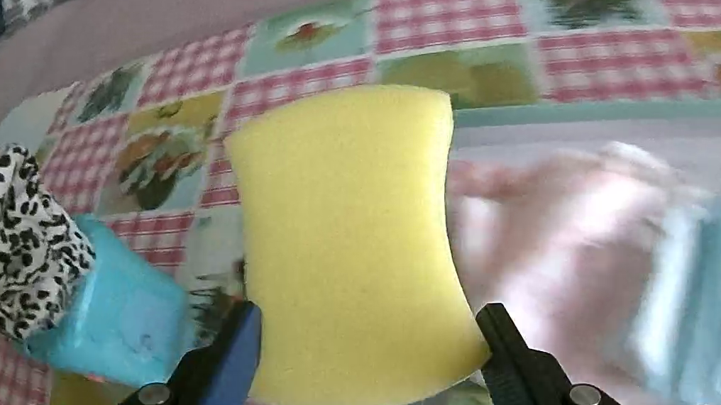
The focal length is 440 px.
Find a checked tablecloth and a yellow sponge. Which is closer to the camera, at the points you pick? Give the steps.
Checked tablecloth: pixel (448, 13), depth ≈ 33.3 cm
Yellow sponge: pixel (348, 241), depth ≈ 11.7 cm
Compare the depths: 11.7 < 33.3
Answer: yellow sponge
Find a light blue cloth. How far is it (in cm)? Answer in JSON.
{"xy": [712, 297], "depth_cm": 12.6}
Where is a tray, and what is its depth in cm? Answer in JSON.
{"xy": [676, 113], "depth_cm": 20.1}
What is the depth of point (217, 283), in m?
0.26
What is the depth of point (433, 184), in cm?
12.3
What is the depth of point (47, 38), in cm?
69.8
